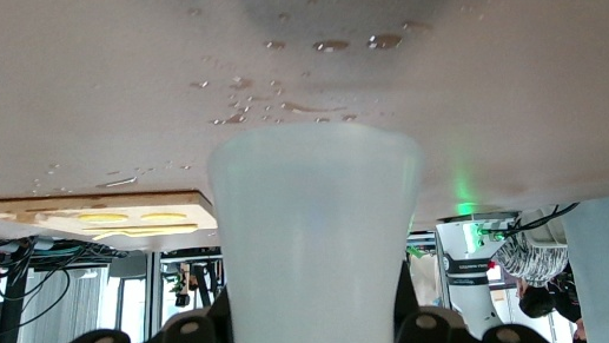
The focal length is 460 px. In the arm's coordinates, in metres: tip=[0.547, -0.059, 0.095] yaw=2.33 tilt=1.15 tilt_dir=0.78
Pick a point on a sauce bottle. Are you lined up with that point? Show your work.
Sauce bottle: pixel (315, 230)
Going straight down, the gripper lands at: (313, 29)
Gap right in the image ≈ 0.001 m
Gap up in the image ≈ 0.040 m, ignoring height (the point only appears below the landing spot because of the viewpoint)
Image right, in the arm's axes = (cos(yaw), sin(yaw)) = (cos(2.33), sin(2.33)) = (-0.688, 0.725)
Image up, in the arm's axes = (-sin(yaw), cos(yaw)) = (-0.725, -0.688)
Move = gap right × image right + gap up × image up = 0.001 × (-0.688, 0.725) + 0.040 × (-0.725, -0.688) = (-0.030, -0.027) m
Target = tip + move = (0.547, -0.059) + (-0.030, -0.027) = (0.517, -0.086) m
Length of the move = √((-0.030)² + (-0.027)²) = 0.040 m
Lined up (within 0.02 m)? 0.040 ≥ 0.02, so no
